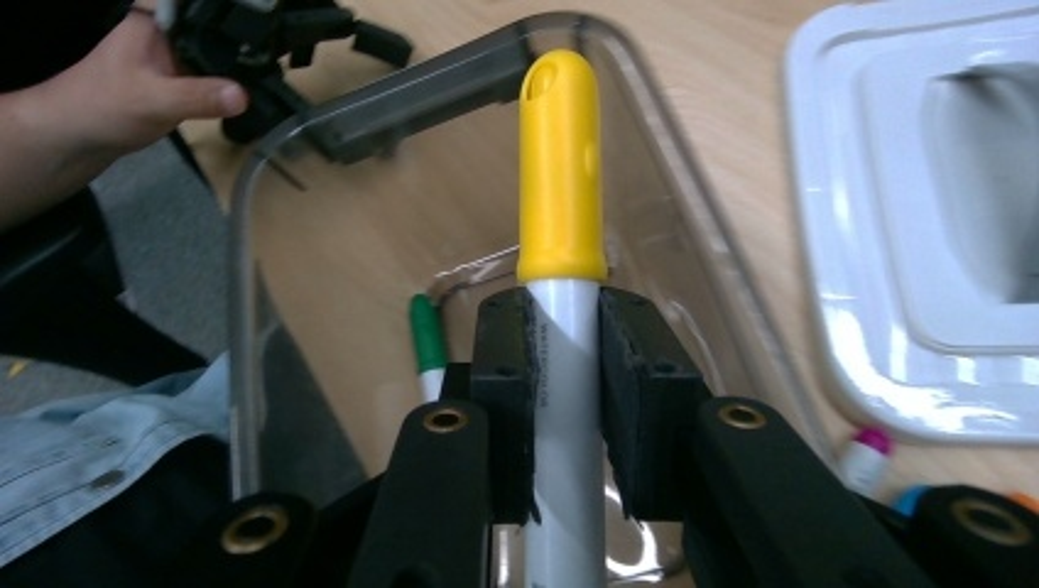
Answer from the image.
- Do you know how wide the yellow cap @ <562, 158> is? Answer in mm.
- 17 mm
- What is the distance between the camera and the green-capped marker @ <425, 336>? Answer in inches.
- 11.6 in
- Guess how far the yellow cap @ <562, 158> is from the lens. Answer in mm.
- 107 mm
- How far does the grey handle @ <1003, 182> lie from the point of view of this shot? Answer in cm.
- 25.0 cm
